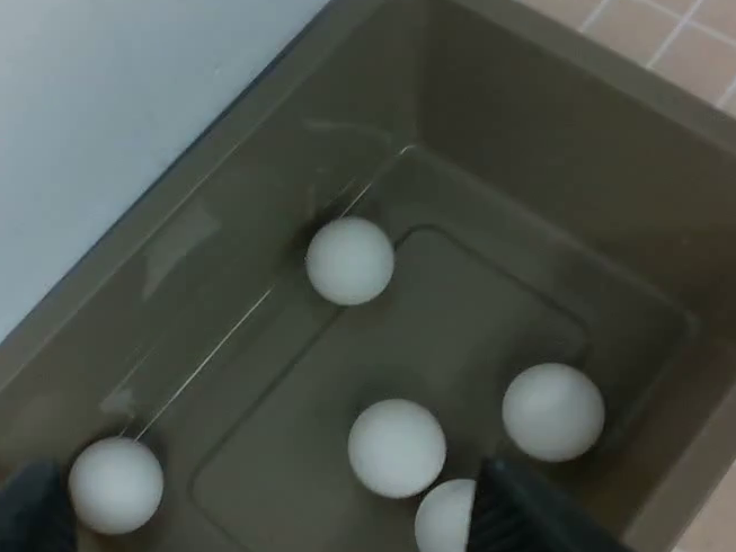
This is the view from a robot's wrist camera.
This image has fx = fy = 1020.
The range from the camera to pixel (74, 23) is 0.32 meters.
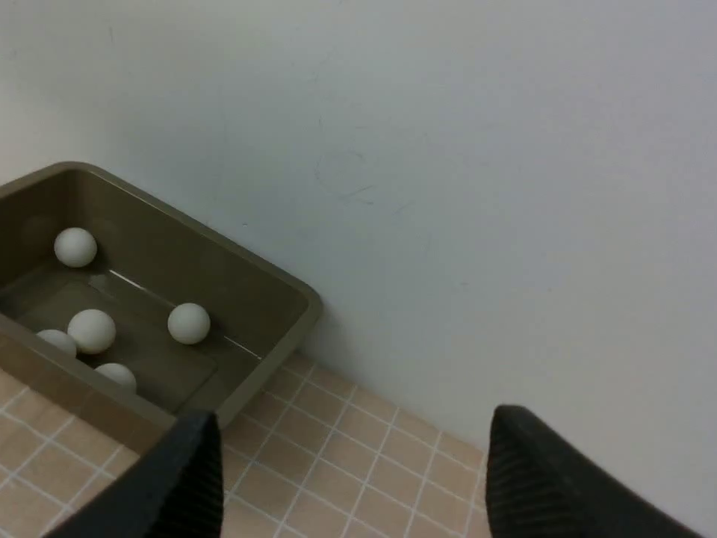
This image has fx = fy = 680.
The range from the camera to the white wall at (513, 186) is 0.55 meters.
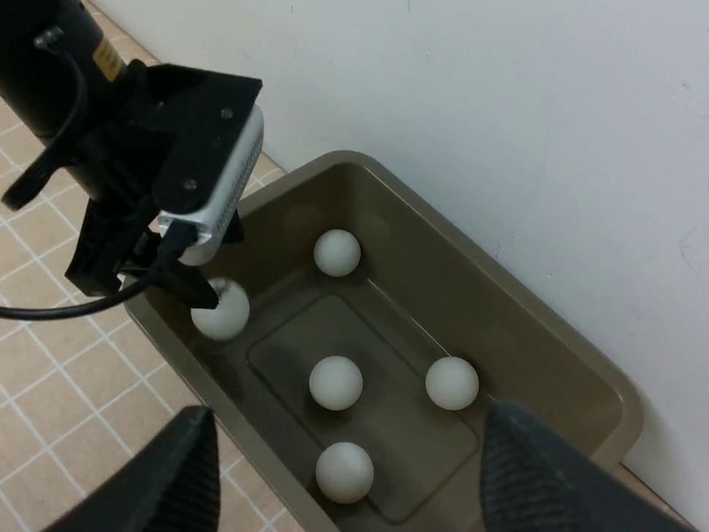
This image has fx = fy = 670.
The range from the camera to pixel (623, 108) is 0.37 meters.
